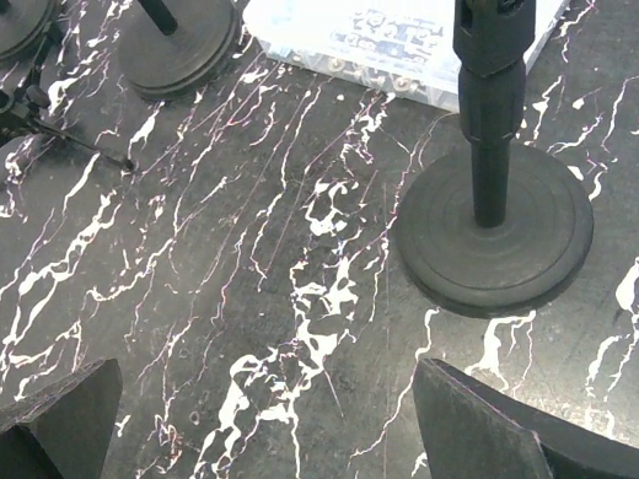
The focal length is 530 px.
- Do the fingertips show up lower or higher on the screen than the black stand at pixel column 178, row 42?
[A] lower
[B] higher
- A
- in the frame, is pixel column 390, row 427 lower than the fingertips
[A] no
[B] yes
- B
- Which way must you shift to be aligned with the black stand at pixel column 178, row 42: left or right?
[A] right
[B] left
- B
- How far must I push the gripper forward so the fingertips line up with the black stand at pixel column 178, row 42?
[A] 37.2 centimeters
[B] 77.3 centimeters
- A
